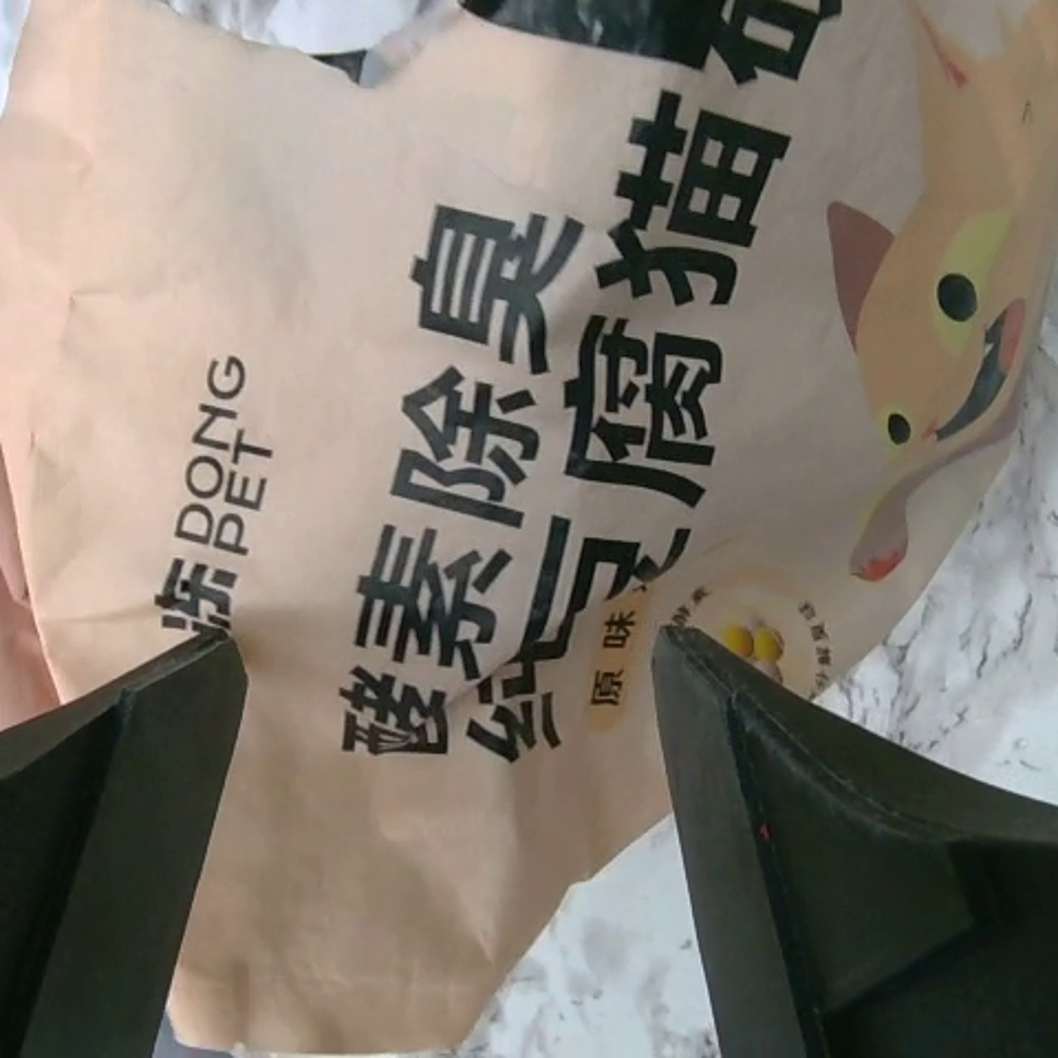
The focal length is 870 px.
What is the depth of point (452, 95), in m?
0.119
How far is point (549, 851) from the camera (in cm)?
15.7
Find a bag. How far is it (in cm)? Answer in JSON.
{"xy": [444, 380], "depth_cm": 12.8}
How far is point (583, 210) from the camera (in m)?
0.121
